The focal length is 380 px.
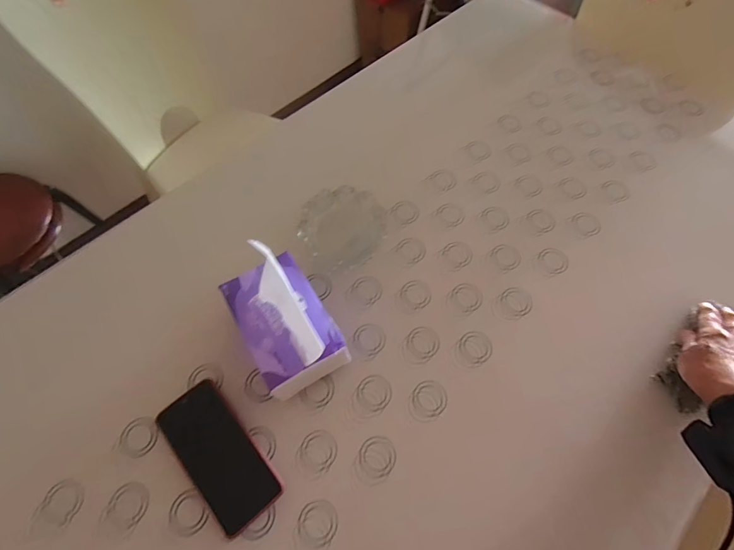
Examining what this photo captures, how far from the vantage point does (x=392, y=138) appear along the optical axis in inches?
36.23

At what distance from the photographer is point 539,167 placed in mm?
651

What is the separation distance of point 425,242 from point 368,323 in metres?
0.158

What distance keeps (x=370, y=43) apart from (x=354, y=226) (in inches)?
46.97

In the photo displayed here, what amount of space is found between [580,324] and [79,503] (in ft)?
2.210

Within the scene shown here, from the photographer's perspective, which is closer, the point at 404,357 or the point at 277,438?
the point at 277,438

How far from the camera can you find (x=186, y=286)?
0.683 m

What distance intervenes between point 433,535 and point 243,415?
0.329 meters

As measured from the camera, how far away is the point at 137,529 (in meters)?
0.415

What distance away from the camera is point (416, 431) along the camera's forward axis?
0.603 meters

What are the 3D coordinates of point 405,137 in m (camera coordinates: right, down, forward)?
(0.091, -0.325, 0.901)

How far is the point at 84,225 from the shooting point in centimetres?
123.4

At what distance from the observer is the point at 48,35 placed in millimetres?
719

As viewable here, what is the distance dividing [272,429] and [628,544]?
480mm

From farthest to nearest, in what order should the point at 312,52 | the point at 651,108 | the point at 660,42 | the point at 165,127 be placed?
1. the point at 312,52
2. the point at 165,127
3. the point at 660,42
4. the point at 651,108

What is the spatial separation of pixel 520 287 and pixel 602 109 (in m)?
0.409

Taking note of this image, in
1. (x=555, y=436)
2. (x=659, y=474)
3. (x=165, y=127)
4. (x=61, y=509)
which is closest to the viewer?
(x=61, y=509)

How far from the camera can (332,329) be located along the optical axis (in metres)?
0.456

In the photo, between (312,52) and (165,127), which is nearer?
(165,127)

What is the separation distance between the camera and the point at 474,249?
583 millimetres

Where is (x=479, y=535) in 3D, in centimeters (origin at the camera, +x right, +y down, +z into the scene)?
(16.2, 37.5, 54.9)

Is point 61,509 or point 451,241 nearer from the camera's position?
point 61,509

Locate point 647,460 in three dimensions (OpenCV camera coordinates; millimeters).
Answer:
(371, 245, 505)
